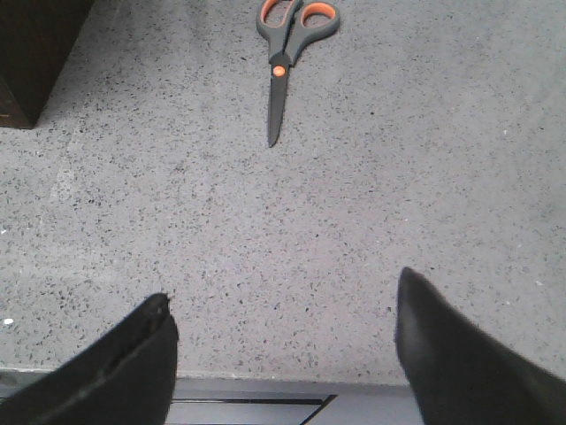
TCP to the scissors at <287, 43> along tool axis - 33 cm
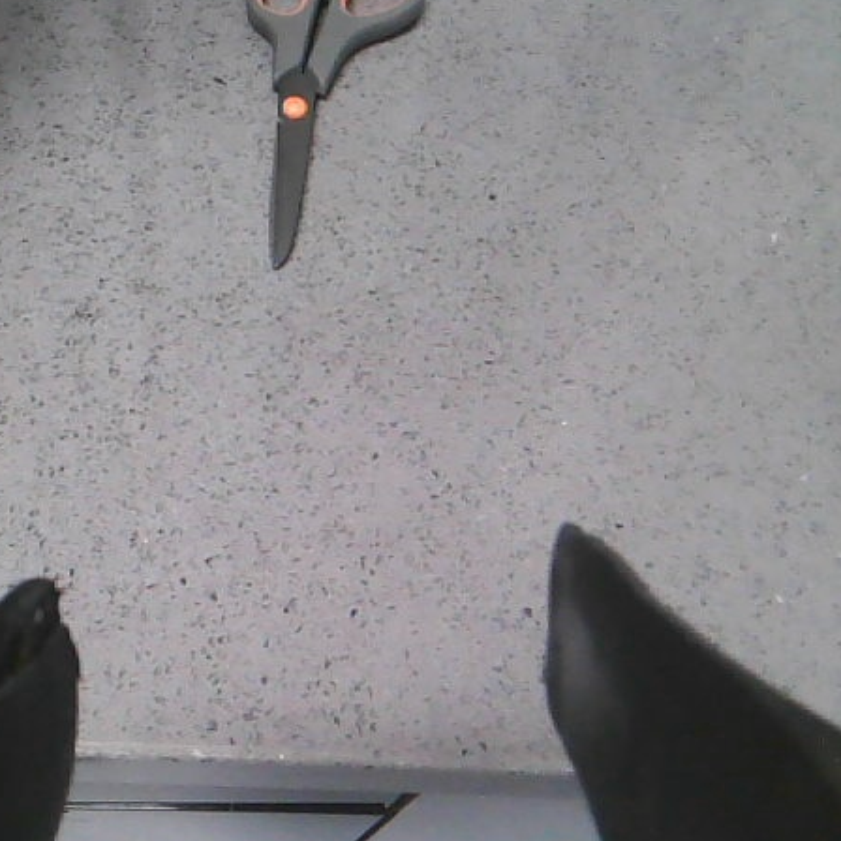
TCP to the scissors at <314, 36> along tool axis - 34 cm
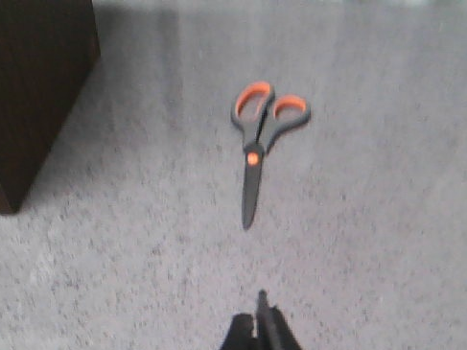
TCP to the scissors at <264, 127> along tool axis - 36 cm
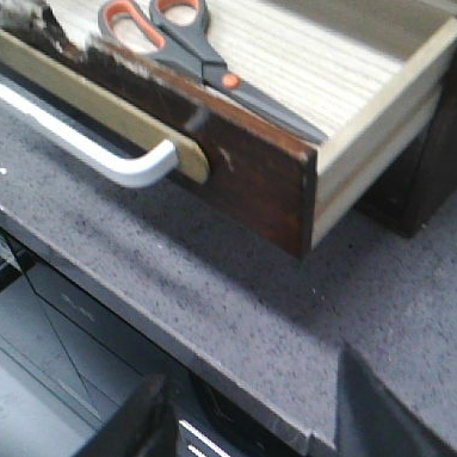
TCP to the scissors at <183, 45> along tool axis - 32 cm
